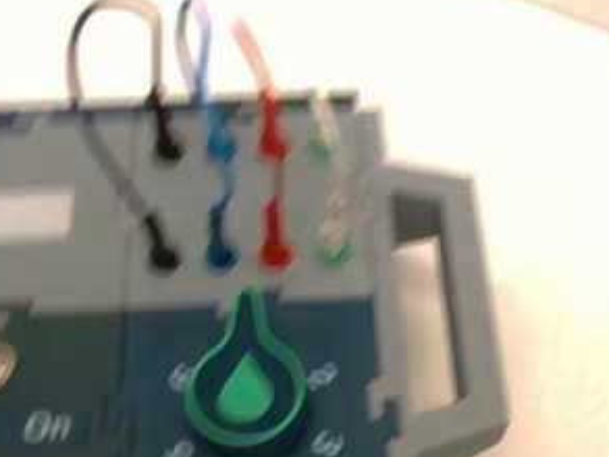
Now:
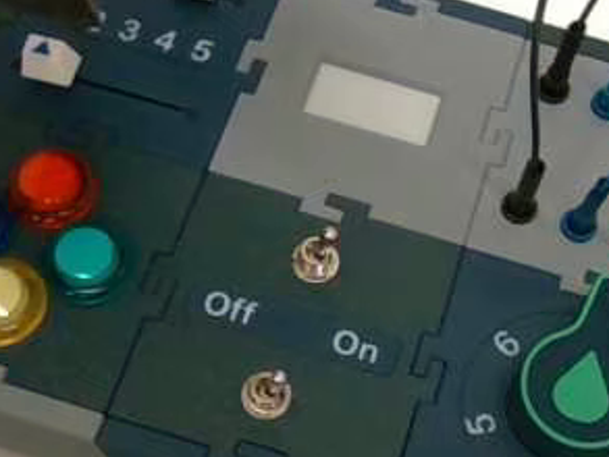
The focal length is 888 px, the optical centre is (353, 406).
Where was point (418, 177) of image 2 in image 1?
[69, 262]
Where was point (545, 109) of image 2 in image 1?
[166, 169]
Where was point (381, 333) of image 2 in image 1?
[68, 407]
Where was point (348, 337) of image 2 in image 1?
[38, 421]
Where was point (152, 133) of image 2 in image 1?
out of view
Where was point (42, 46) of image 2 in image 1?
out of view
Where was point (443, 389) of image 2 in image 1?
[137, 436]
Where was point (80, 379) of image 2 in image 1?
out of view
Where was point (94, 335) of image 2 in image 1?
out of view
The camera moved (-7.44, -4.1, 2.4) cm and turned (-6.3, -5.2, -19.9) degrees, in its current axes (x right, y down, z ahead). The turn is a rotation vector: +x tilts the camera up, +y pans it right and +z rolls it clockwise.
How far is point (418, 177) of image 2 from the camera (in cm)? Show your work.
Match in image 1: (69, 262)
Lens distortion: small
With the camera's turn undone = (69, 262) rotated by (6.3, 5.2, 19.9) degrees = (230, 90)
Parallax in x = 230 - 418 = -188 px
Pixels from centre = 230 - 353 = -123 px
Depth = (focal length * move right - pixels from centre * move ahead) / parallax = (888 * (-7.44) - (-123) * 2.4) / (-188) = (-6606.72 - (-295.2)) / (-188) = -6311.52 / (-188) = 33.6 cm
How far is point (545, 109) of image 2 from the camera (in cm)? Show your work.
Match in image 1: (166, 169)
Lens distortion: small
With the camera's turn undone = (166, 169) rotated by (6.3, 5.2, 19.9) degrees = (353, 28)
Parallax in x = 353 - 545 = -192 px
Pixels from centre = 353 - 353 = 0 px
Depth = (focal length * move right - pixels from centre * move ahead) / parallax = (888 * (-7.44) - 0 * 2.4) / (-192) = (-6606.72 - 0) / (-192) = -6606.72 / (-192) = 34.4 cm
